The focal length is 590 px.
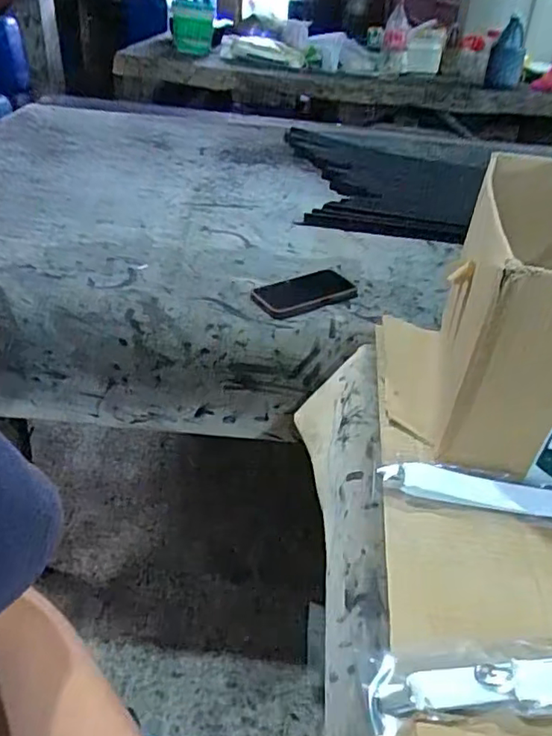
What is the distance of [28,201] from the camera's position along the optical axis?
1.108 metres

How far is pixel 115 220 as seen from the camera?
1063mm

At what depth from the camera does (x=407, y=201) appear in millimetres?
1317

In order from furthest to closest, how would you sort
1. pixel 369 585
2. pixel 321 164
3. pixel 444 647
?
pixel 321 164 → pixel 369 585 → pixel 444 647

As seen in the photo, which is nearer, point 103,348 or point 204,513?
point 103,348

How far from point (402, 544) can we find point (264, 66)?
2.603m

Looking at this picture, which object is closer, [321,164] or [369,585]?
[369,585]

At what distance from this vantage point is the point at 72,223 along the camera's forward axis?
104.5 cm

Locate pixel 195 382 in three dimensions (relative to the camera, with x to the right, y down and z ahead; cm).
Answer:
(-12.1, 2.2, 87.3)

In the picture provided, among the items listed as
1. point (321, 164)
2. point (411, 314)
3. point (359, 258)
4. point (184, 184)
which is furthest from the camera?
point (321, 164)

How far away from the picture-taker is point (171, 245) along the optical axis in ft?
3.407

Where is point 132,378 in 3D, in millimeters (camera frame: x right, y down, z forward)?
(-214, 16, 874)

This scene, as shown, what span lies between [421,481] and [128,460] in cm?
119.5

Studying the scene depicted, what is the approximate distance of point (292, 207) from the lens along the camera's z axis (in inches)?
48.41

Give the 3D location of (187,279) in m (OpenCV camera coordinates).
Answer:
(-0.142, -0.142, 0.940)

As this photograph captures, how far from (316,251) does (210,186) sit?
13.95 inches

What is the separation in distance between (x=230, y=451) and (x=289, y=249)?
0.736m

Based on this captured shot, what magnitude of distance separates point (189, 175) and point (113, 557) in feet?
3.110

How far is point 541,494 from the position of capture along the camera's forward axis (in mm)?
585

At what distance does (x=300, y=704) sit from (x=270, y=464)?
0.605 meters

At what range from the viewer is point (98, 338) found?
0.847 m

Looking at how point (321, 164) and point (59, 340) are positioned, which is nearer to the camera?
point (59, 340)

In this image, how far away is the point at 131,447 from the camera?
163.8 centimetres
